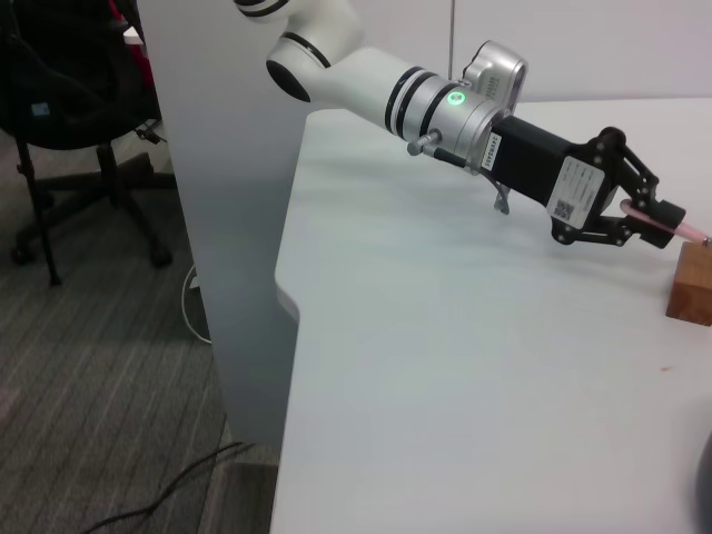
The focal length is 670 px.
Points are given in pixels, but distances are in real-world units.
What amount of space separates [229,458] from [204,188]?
23.93 inches

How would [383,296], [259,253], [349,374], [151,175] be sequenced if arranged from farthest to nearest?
[151,175] > [259,253] > [383,296] > [349,374]

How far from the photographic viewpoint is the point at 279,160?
930 millimetres

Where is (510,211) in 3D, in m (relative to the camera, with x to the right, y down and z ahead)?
(0.130, -0.050, 0.597)

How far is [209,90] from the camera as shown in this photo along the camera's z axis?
88.1 cm

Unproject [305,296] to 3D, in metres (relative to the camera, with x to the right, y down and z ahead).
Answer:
(-0.043, 0.021, 0.496)

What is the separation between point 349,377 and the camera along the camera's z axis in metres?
0.420

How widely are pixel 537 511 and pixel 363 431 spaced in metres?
0.102

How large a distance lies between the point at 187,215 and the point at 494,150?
0.611 metres

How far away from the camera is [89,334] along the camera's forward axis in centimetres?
167.5

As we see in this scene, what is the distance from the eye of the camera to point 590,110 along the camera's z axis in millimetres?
804

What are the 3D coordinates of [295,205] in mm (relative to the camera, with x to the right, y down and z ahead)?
(-63, -58, 620)

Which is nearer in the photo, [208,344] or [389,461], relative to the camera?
[389,461]

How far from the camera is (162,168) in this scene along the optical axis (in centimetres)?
234.6

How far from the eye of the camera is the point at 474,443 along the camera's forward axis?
0.374 m

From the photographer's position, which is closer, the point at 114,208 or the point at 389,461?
the point at 389,461

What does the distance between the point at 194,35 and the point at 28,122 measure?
1.097 m

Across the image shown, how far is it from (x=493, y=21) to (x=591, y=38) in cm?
11.8

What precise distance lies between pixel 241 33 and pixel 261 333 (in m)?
0.499

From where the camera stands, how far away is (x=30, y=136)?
1748mm

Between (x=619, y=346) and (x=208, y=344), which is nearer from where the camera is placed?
(x=619, y=346)

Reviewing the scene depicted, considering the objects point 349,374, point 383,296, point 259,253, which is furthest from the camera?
point 259,253

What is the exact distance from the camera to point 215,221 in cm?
100.5
